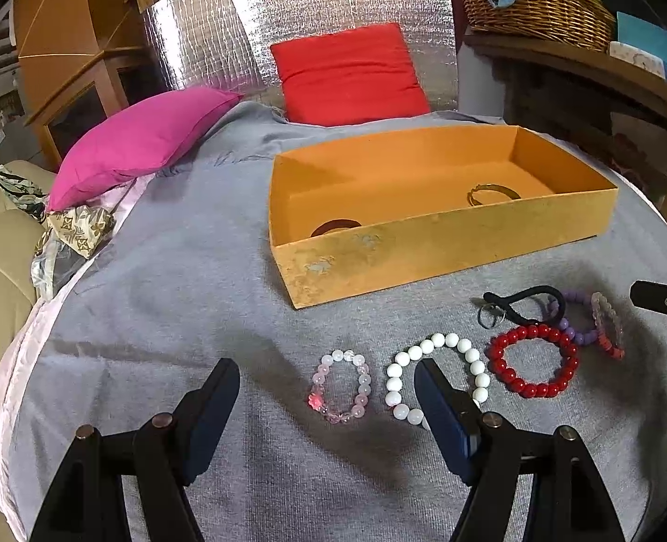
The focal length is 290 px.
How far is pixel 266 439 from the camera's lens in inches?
5.88

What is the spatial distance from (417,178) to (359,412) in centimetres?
29.5

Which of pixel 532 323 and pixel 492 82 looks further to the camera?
pixel 492 82

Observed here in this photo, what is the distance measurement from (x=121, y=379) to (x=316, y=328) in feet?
0.607

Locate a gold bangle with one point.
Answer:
(493, 194)

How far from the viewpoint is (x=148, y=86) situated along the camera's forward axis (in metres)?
0.684

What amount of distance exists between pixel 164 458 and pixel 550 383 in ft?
0.683

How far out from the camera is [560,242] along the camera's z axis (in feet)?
0.719

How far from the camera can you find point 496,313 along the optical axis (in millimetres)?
188

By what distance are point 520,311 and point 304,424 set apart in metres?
0.174

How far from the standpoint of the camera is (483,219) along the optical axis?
188 millimetres

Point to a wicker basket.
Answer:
(535,3)

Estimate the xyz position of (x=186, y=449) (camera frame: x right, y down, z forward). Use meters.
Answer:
(-0.039, 0.048, 0.059)

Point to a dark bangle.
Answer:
(335, 226)

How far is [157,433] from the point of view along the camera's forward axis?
0.060 m

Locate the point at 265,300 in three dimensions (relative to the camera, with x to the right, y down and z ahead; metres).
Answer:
(-0.058, 0.025, 0.238)

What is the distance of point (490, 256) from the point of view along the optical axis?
0.216 m

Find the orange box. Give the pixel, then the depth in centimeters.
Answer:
(441, 252), 20.4 centimeters

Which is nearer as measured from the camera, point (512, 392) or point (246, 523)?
point (246, 523)

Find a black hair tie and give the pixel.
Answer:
(520,296)

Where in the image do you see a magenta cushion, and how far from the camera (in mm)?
(138, 140), 344 mm

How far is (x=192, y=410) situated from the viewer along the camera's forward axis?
0.072 m

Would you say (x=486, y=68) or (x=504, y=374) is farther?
(x=486, y=68)
